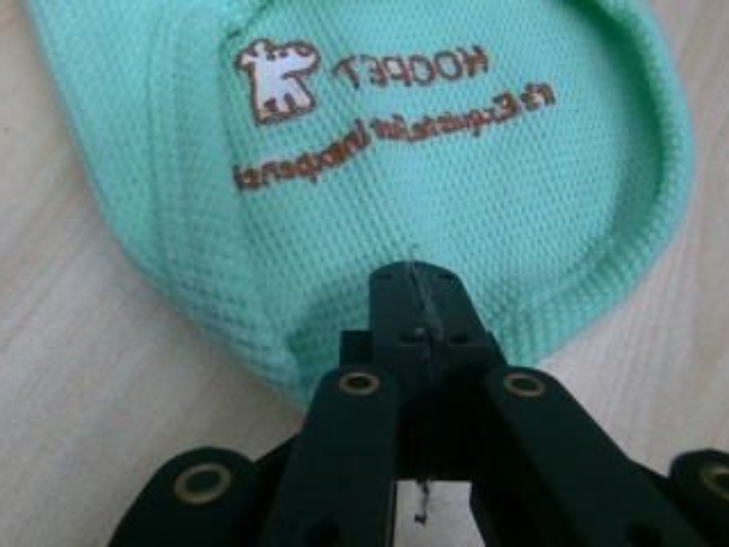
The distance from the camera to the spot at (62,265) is 0.106 m.
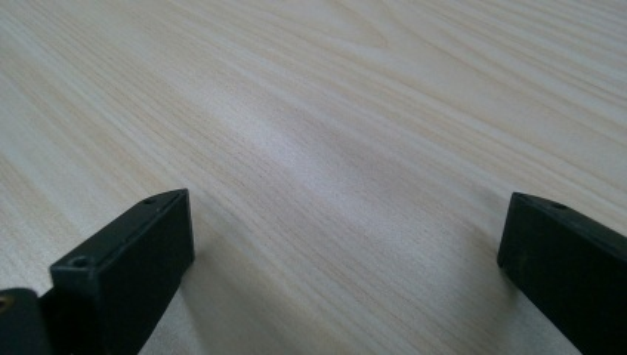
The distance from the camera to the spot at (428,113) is 0.122 m.
